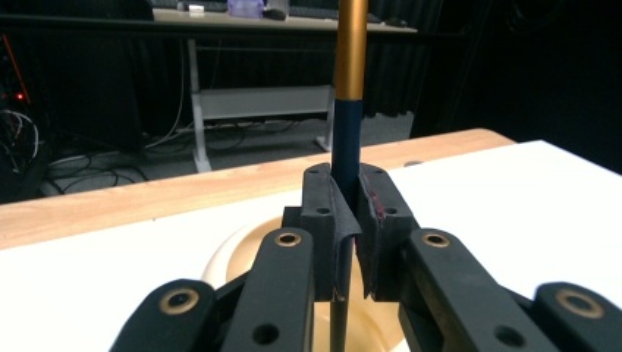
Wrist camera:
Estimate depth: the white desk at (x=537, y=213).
351 mm
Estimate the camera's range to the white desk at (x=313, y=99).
1764 mm
